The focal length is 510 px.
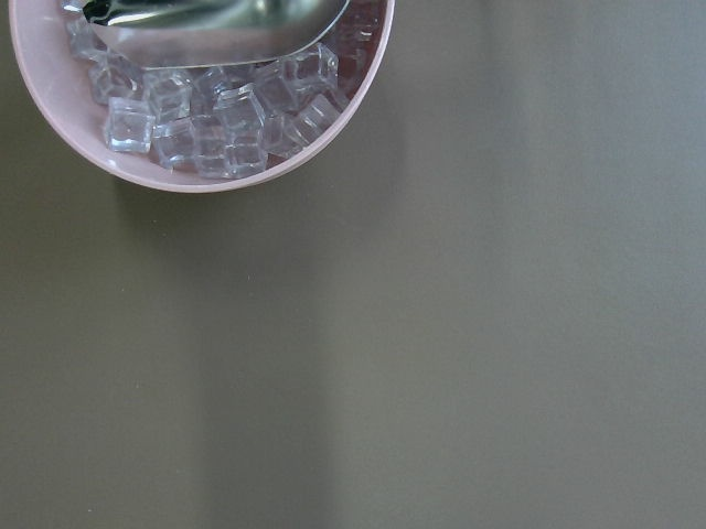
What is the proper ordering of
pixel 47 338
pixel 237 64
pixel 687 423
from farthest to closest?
pixel 47 338
pixel 687 423
pixel 237 64

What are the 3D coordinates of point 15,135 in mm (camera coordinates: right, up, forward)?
(-243, 92, 365)

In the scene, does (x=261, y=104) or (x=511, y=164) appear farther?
(x=511, y=164)

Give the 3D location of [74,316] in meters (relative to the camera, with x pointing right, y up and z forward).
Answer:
(-0.198, -0.038, 0.361)

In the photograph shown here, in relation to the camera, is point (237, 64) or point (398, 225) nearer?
point (237, 64)

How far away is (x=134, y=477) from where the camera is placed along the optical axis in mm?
358

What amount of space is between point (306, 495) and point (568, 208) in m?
0.26

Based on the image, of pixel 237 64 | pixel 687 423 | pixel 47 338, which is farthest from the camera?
pixel 47 338

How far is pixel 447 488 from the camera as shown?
34.2cm

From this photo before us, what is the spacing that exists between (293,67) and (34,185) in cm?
21.8

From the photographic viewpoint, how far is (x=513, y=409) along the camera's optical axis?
0.34 meters

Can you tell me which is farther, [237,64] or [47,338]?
[47,338]

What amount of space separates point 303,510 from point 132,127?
0.889ft

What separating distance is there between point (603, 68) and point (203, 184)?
0.880ft

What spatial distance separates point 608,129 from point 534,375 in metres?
0.17

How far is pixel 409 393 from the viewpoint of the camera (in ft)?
1.13

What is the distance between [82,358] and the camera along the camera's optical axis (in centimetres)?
36.1

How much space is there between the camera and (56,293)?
1.189 feet

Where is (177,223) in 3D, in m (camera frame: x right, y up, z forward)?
(-0.124, 0.028, 0.356)

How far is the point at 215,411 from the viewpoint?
35.4 centimetres

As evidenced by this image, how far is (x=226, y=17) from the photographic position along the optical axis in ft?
0.85

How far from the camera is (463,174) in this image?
34.3cm
